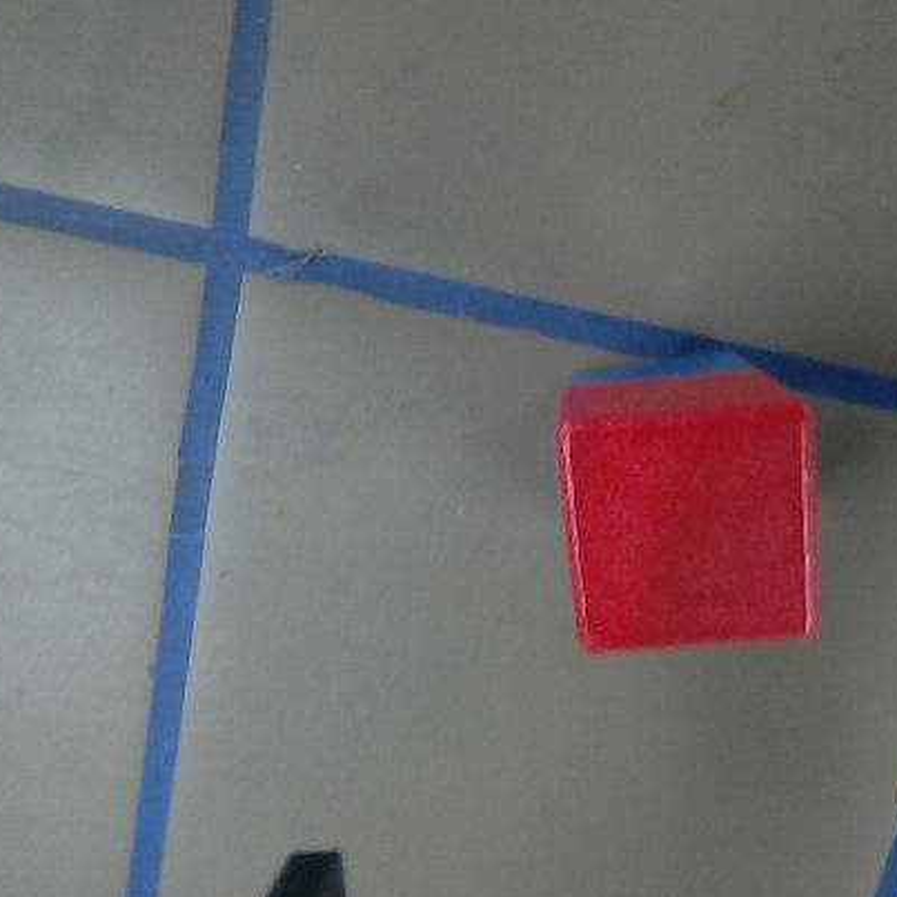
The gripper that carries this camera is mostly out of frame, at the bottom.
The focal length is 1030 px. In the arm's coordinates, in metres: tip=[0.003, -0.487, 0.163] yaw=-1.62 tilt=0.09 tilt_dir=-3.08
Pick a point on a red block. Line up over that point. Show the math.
Red block: pixel (688, 521)
Going straight down, the gripper lands at: (614, 595)
Gap right in the image ≈ 0.011 m
Gap up in the image ≈ 0.045 m
Image right, in the arm's axes = (cos(yaw), sin(yaw)) = (cos(-1.62), sin(-1.62)) = (-0.049, -0.999)
Image up, in the arm's axes = (-sin(yaw), cos(yaw)) = (0.999, -0.049)
Move = gap right * image right + gap up * image up = 0.011 * (-0.049, -0.999) + 0.045 * (0.999, -0.049) = (0.044, -0.013) m
Goal = tip + move = (0.003, -0.487) + (0.044, -0.013) = (0.047, -0.500) m
Length of the move = sqrt(0.044^2 + (-0.013)^2) = 0.046 m
Lined up to begin with (within 0.02 m)? 0.046 >= 0.02, so no
